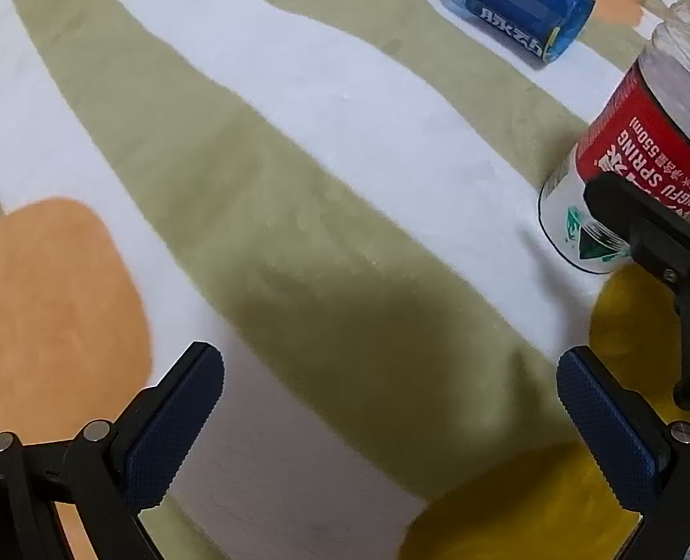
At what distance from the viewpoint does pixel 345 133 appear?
167 millimetres

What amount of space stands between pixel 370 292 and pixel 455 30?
16.7cm

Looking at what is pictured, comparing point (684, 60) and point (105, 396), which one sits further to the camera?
point (105, 396)

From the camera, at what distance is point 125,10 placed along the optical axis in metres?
0.187

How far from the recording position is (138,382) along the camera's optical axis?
144 mm

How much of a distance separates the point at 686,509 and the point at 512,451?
4.10 inches

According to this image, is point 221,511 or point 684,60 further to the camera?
point 221,511

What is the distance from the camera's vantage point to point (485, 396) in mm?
144

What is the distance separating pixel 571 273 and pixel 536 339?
3.6 cm

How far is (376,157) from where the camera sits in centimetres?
16.5

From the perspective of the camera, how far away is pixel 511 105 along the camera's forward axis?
17.8cm

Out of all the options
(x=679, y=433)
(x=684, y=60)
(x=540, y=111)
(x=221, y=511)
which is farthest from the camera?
(x=540, y=111)

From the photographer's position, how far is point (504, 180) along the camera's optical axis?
0.543 feet

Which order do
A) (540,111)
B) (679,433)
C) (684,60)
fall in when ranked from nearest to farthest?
(679,433) → (684,60) → (540,111)

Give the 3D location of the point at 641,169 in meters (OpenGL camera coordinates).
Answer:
(0.105, 0.039, -0.110)

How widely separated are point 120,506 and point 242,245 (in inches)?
4.67

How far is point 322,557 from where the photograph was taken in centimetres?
13.2

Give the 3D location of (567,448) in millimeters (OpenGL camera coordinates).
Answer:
(90, -73, -137)

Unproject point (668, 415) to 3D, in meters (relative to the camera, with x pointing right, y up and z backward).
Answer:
(0.138, -0.063, -0.124)

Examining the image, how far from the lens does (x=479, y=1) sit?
0.640 feet

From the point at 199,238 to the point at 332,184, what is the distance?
2.37 inches

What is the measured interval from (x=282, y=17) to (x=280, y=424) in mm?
209

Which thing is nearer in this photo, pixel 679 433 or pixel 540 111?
pixel 679 433
